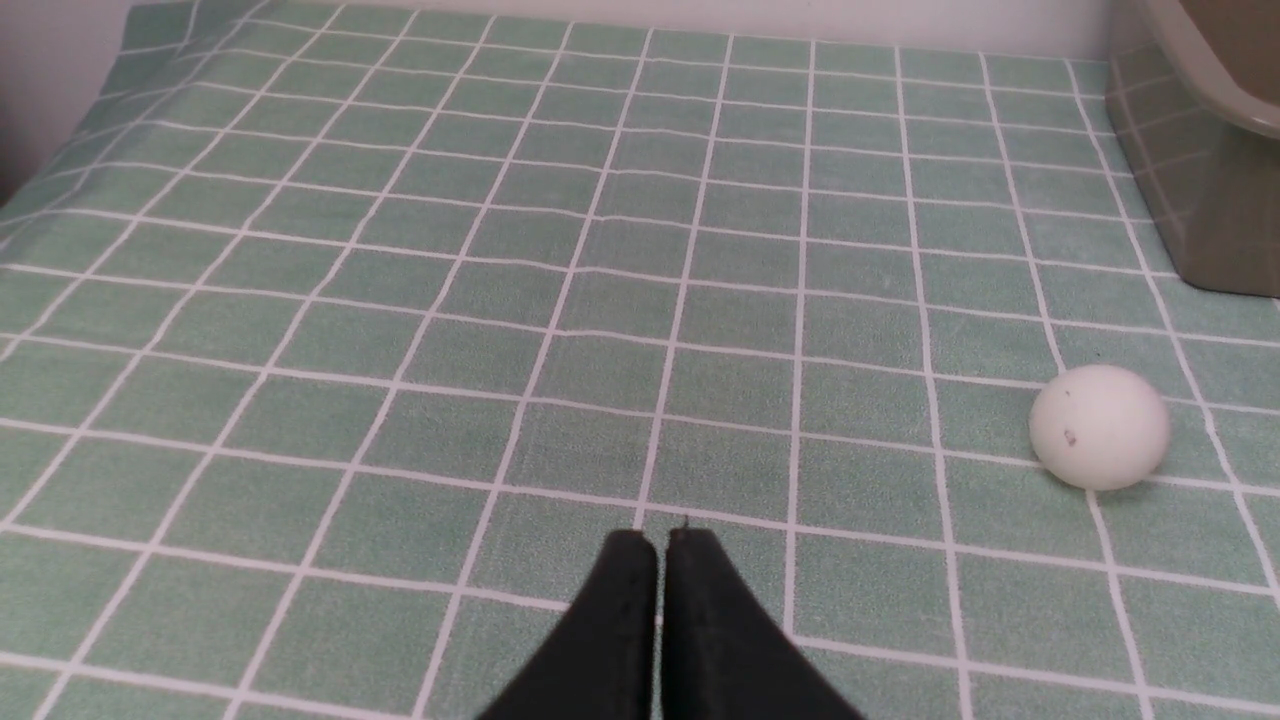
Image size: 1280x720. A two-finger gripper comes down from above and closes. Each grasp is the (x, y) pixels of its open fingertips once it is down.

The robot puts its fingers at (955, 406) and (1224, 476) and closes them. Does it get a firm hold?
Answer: Yes

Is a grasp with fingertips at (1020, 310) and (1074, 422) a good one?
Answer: No

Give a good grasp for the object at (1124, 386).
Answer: [[994, 402], [1185, 496]]

